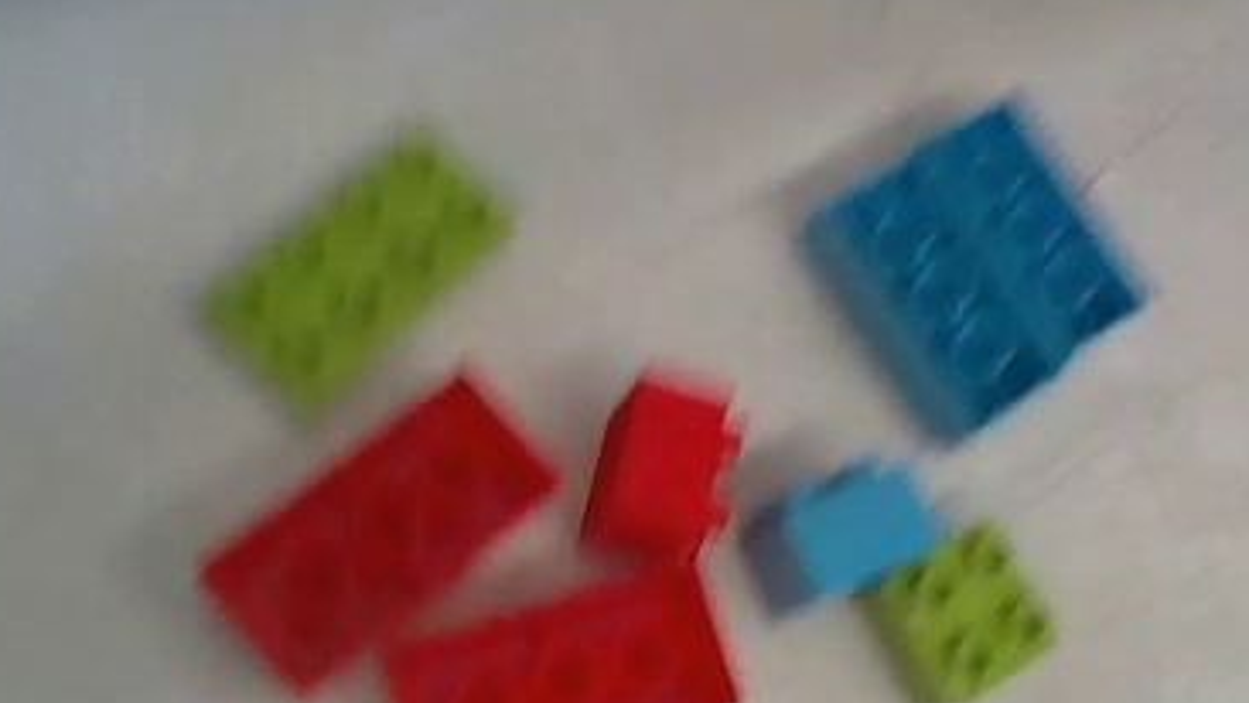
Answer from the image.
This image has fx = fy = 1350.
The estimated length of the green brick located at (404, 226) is 6.2 cm.
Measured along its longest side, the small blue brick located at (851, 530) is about 3.8 cm.
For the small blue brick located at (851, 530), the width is 2.4 cm.
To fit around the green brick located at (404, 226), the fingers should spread 3.1 cm.
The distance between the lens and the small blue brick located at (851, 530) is 27.3 cm.
